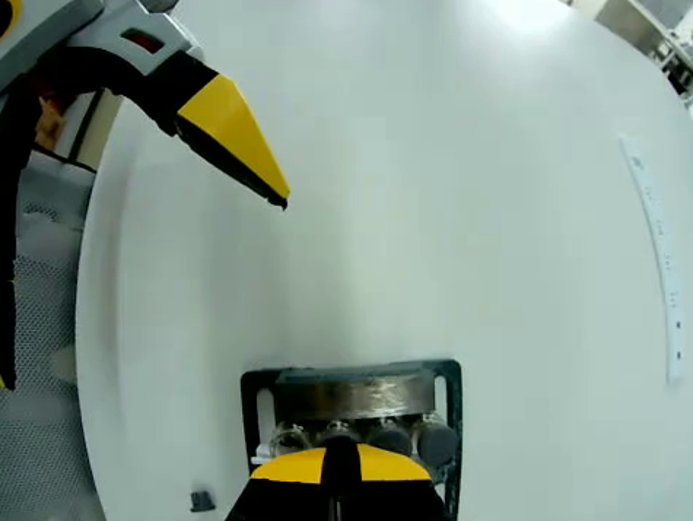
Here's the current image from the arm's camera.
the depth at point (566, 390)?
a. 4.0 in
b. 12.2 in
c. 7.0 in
c
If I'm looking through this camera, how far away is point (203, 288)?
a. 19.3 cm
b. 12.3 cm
a
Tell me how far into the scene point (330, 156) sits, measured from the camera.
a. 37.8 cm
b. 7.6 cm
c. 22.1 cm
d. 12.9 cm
c
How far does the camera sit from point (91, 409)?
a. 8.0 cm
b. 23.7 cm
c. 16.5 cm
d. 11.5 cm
c
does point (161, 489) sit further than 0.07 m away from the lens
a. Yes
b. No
a
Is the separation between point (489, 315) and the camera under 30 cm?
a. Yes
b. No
a
